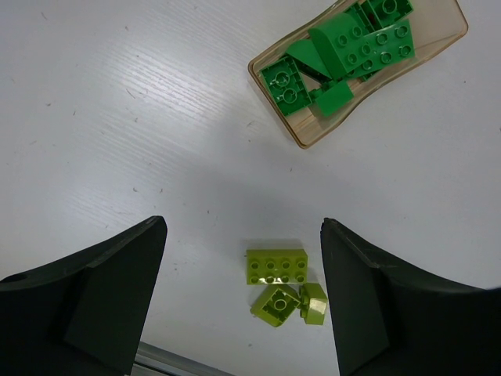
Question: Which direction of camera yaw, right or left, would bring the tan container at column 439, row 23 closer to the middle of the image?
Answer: right

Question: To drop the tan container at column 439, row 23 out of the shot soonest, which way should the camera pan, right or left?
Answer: left

